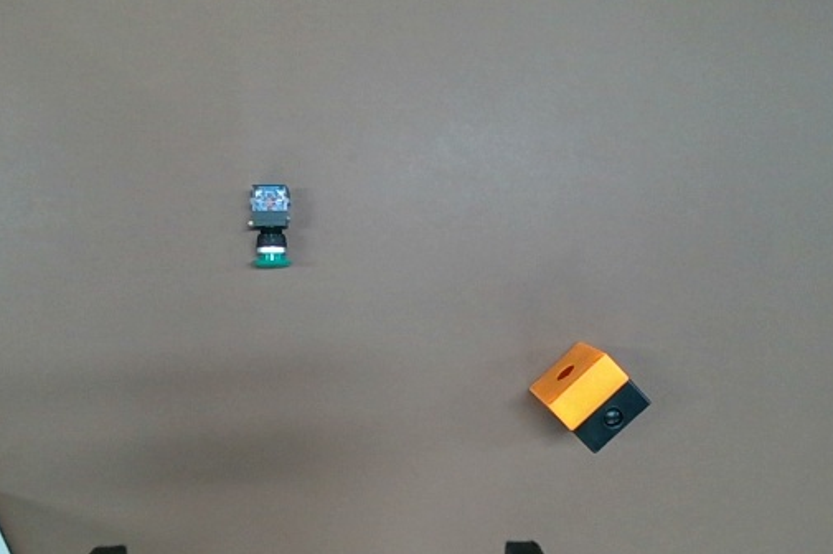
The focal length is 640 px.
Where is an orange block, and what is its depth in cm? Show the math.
Location: (584, 376)
Opposite edges: (551, 410), (607, 357)
Size in the image = sqrt((607 - 551)^2 + (410 - 357)^2) = 77 px
Real size: about 7.0 cm
Depth = focal length * real size / size in the image = 640 * 7.0 / 77 = 58.2 cm
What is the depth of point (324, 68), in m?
0.618
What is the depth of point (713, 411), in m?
0.659
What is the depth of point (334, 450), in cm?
66.9
